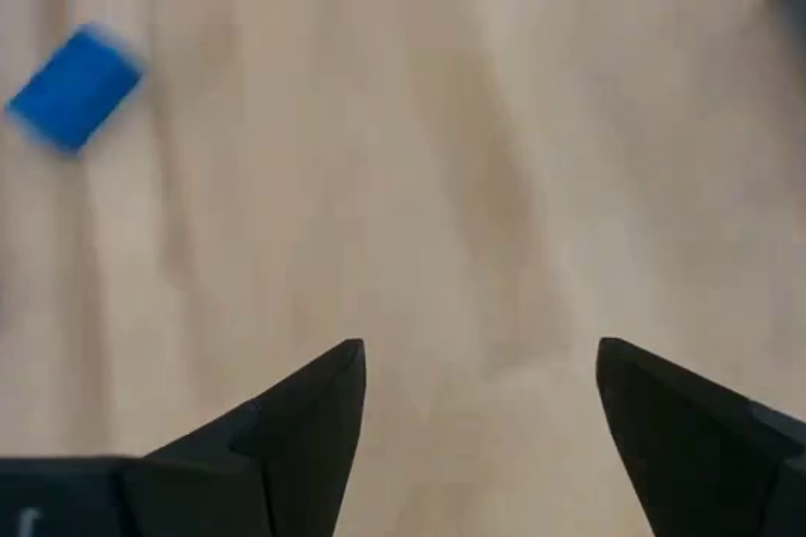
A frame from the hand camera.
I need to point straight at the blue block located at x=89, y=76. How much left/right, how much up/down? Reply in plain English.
19.4 cm left and 6.4 cm up should do it.

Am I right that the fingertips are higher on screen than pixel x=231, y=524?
Yes.

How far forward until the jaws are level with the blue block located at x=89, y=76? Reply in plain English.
18.3 cm in the pointing direction.

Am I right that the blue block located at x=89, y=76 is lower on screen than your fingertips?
No.

